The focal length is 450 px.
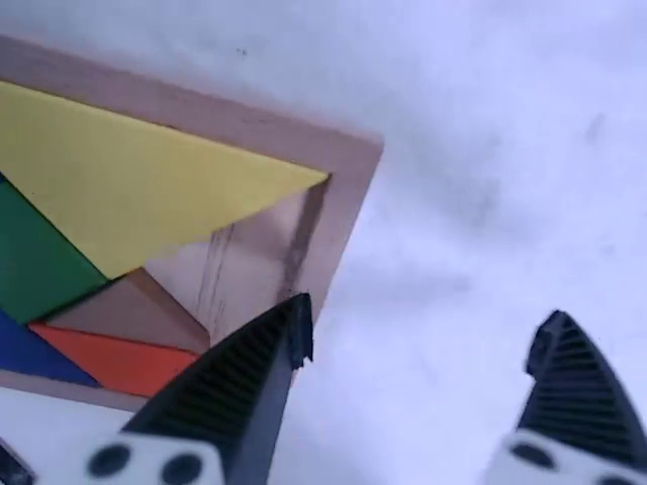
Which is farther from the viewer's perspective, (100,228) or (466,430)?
(466,430)

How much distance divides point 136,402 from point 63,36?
0.388ft

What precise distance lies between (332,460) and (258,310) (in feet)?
0.280

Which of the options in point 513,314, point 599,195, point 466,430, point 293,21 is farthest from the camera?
point 466,430

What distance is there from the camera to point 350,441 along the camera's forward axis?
0.179 meters

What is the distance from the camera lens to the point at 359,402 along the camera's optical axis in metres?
0.166

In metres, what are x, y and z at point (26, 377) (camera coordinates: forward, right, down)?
(0.150, -0.102, 0.044)

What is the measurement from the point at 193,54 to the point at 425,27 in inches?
1.96

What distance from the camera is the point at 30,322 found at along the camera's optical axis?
0.137m

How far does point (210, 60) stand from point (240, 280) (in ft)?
0.201

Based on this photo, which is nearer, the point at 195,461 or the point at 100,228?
the point at 195,461

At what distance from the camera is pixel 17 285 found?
12.9 centimetres

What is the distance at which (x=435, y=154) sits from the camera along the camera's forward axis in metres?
0.112

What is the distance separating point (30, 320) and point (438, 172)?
126 mm

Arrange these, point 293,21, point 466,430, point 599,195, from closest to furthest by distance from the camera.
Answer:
point 293,21
point 599,195
point 466,430

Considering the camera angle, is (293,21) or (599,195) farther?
(599,195)

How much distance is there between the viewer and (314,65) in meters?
0.100

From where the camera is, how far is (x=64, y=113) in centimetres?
10.2

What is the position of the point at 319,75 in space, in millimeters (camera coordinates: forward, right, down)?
(102, -3, -37)

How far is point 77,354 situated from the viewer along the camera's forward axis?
14.5cm

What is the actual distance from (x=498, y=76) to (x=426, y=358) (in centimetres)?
9.2

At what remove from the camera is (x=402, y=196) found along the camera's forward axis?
0.390 ft

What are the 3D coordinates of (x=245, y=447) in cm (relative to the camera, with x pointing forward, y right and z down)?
(8.2, -1.6, 3.6)
